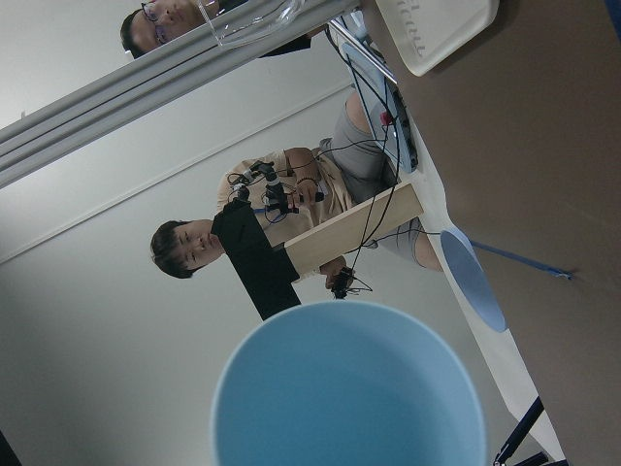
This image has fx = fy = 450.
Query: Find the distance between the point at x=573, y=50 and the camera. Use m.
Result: Around 0.285 m.
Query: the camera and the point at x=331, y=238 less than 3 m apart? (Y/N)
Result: Y
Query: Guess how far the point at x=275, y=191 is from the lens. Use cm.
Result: I'd estimate 135.8 cm.
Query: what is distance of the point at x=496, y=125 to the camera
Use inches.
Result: About 16.7 in.
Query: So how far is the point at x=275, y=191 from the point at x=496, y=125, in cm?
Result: Straight line: 97.6 cm.
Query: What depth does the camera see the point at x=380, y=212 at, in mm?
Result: About 1250 mm from the camera.
